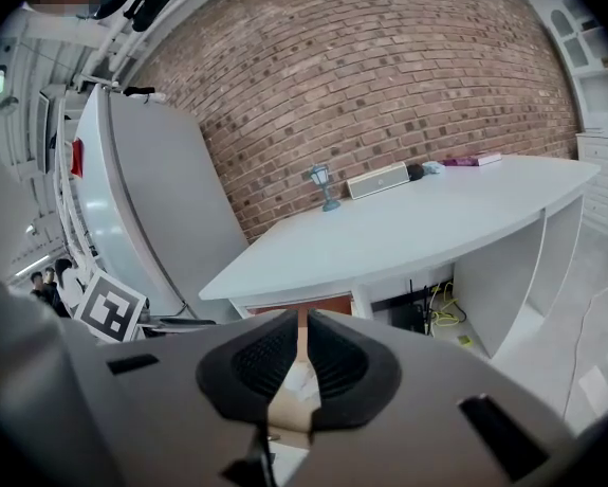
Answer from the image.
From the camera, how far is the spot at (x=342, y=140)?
Around 643 mm.
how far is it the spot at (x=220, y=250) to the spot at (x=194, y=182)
Around 319 mm.
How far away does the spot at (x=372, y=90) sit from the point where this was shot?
Around 517 mm.
